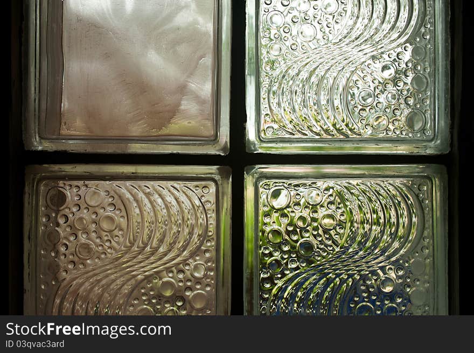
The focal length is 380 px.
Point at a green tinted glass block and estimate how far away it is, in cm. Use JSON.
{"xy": [127, 239], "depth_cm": 35.3}
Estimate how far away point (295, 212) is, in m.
0.36
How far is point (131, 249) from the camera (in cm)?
35.2
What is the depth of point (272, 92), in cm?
35.8
